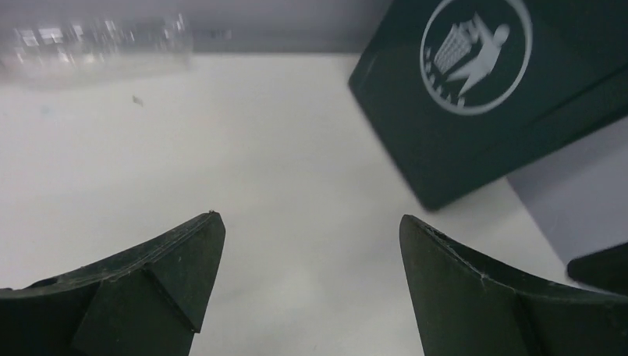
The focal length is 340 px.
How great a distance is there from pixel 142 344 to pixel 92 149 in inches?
12.81

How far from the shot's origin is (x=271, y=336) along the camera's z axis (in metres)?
0.326

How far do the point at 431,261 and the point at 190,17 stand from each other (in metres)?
0.468

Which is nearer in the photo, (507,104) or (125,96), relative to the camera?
(507,104)

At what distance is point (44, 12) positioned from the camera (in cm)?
37.1

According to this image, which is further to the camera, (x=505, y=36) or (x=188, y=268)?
(x=505, y=36)

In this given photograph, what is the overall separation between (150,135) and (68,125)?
2.99 inches

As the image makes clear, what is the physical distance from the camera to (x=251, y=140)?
0.428 metres

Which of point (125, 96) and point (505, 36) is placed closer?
point (505, 36)

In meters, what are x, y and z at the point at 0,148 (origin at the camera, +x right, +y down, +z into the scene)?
(-0.285, -0.027, 0.310)

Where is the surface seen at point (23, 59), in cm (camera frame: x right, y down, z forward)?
(-30.7, -12.5, 36.1)

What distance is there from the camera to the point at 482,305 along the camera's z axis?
72 mm

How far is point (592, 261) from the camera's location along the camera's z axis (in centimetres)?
20.3

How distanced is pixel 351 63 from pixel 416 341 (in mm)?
450

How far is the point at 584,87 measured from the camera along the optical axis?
11.47 inches

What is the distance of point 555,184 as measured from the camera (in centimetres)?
59.6

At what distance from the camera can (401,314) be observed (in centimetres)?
39.6

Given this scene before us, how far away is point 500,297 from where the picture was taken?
0.065m

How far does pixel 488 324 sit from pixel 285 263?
313 mm

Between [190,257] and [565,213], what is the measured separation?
68.5 cm

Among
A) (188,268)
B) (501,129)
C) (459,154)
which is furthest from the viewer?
(459,154)

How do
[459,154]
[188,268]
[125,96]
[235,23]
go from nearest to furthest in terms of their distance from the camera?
[188,268], [125,96], [459,154], [235,23]

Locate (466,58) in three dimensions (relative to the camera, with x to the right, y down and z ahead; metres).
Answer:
(0.169, -0.133, 0.371)
